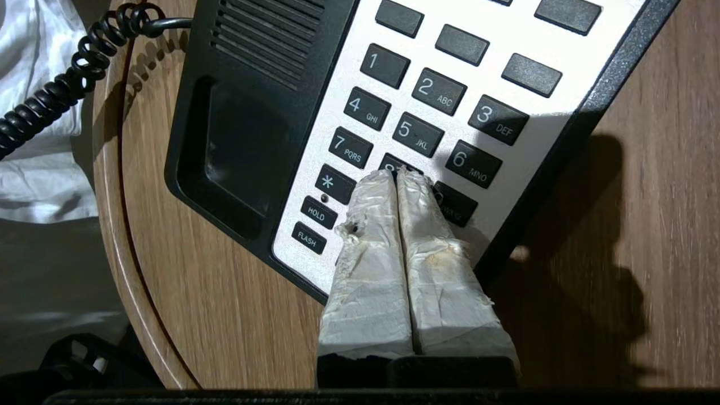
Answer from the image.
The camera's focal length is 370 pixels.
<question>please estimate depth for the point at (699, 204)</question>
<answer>12 centimeters.</answer>
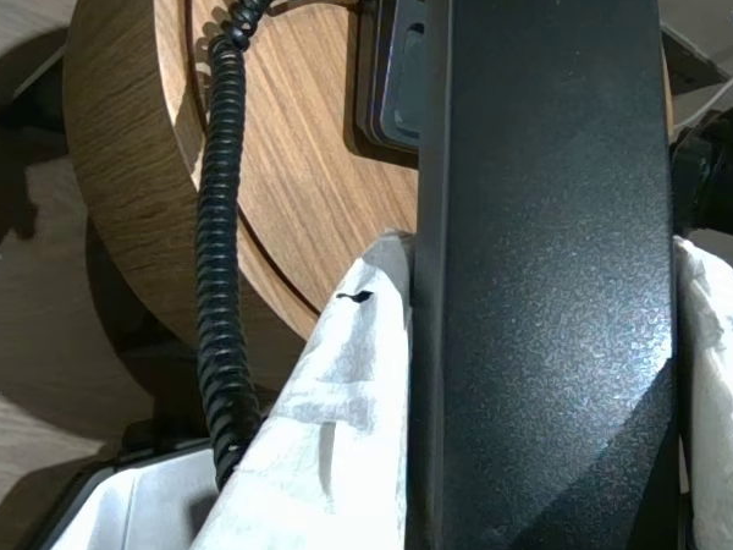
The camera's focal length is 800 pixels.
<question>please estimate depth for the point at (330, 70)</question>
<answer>43 centimeters.</answer>
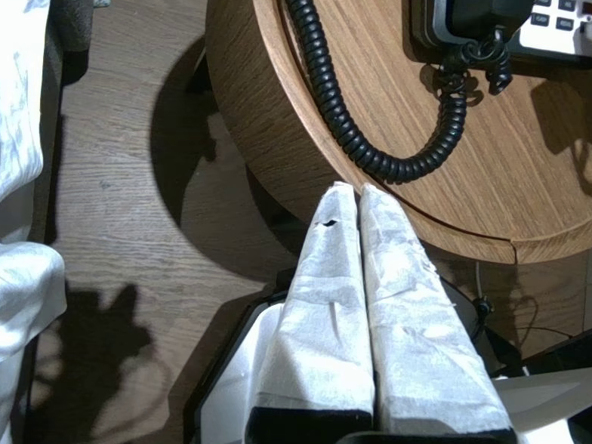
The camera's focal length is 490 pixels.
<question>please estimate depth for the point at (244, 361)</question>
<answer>63 centimeters.</answer>
